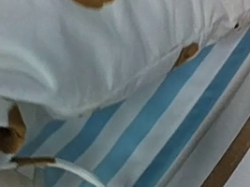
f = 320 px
[INFO] the point at (171,37) camera depth (m): 0.20
[INFO] nearer of the point at (43,150) and the point at (23,59): point at (23,59)
[INFO] the point at (43,150) ↔ the point at (171,37) distance (m): 0.18
[INFO] depth reading for the point at (66,137) (m): 0.31
[INFO] less depth (the point at (95,81) vs the point at (207,71)): point at (95,81)
[INFO] the point at (26,71) distance from viewpoint (m): 0.13
[INFO] line length the point at (207,71) to the point at (26,71) (m): 0.21
